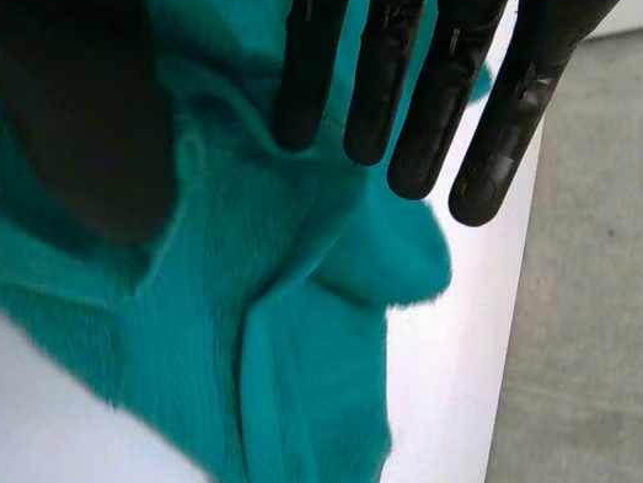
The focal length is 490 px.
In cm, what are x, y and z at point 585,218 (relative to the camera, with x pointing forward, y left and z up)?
(62.6, -34.2, 3.0)

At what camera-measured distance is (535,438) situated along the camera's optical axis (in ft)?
1.722

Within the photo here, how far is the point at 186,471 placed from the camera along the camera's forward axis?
0.179 metres

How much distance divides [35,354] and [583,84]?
821 millimetres

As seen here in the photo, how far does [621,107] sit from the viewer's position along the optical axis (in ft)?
2.251

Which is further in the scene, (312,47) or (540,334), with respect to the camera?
(540,334)

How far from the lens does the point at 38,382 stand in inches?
5.32

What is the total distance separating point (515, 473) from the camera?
0.516 meters

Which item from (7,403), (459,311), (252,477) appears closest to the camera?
(7,403)

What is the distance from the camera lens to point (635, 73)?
27.73 inches

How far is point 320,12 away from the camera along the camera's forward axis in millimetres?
136

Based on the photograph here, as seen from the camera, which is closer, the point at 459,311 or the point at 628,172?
the point at 459,311

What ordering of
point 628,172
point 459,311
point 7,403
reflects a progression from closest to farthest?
1. point 7,403
2. point 459,311
3. point 628,172

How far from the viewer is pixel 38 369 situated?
5.33 inches

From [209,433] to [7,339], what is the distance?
0.278 feet

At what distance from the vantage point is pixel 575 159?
0.678 m

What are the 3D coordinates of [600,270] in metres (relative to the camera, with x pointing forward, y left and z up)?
(0.583, -0.336, -0.035)

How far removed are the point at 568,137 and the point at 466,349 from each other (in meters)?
0.421

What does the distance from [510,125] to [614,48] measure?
79.5cm

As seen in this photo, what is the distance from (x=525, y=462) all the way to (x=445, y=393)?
18.8 centimetres

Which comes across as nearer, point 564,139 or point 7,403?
point 7,403

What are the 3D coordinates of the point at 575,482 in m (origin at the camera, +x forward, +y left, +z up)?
(0.488, -0.255, -0.242)
